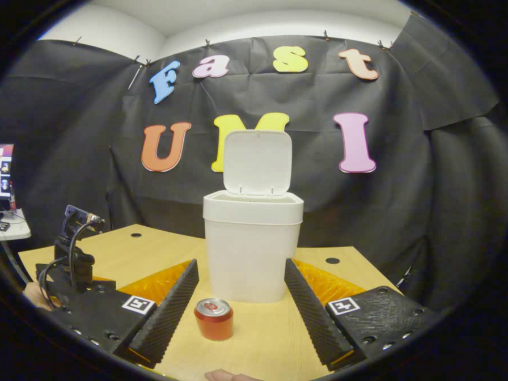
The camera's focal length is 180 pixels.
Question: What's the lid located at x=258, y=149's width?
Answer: 186mm

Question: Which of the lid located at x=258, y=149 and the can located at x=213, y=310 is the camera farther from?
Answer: the lid

